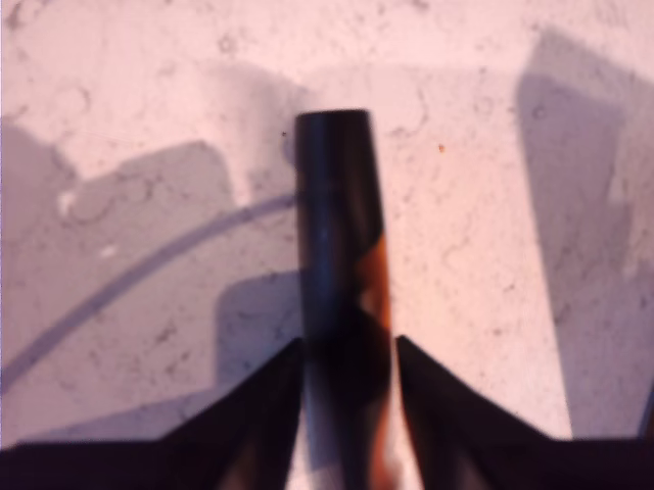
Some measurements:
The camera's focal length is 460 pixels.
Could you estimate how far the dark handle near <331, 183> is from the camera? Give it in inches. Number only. 4.3
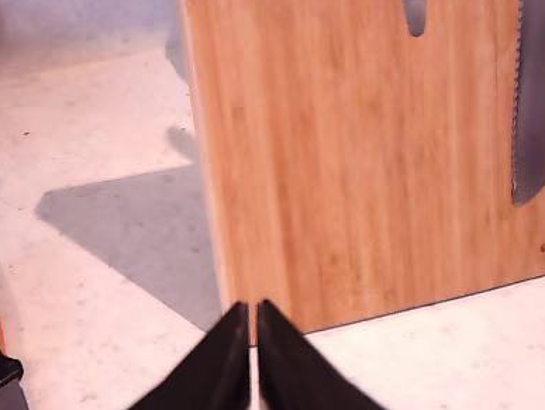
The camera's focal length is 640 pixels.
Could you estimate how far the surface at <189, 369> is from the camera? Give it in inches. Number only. 4.0
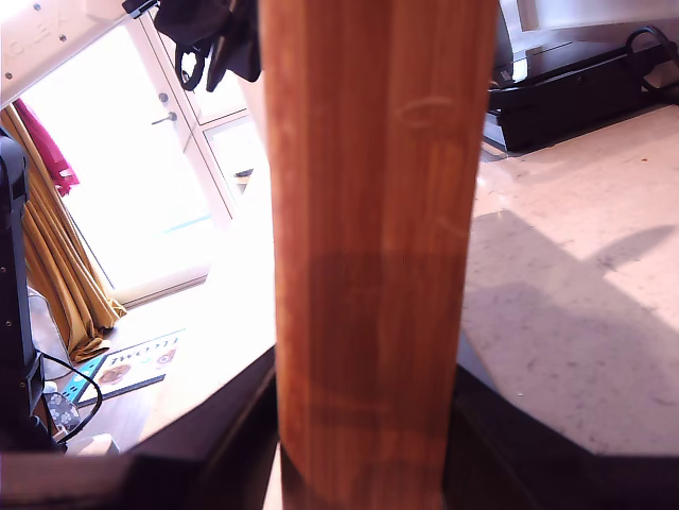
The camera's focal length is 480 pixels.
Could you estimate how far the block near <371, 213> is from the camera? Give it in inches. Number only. 3.4
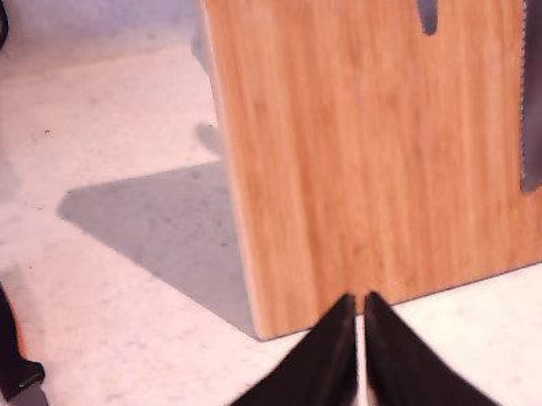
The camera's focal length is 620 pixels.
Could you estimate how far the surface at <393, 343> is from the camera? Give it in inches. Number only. 4.1
